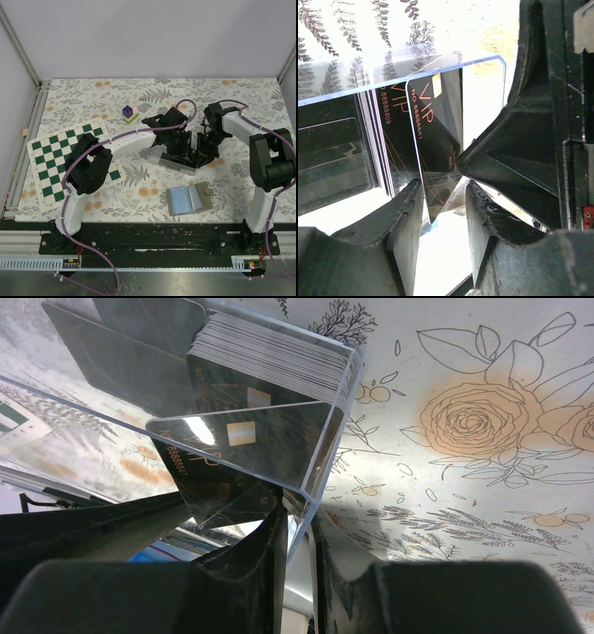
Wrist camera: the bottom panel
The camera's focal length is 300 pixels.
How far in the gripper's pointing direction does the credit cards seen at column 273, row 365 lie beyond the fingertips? 1.6 cm
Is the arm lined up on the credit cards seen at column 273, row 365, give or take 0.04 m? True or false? False
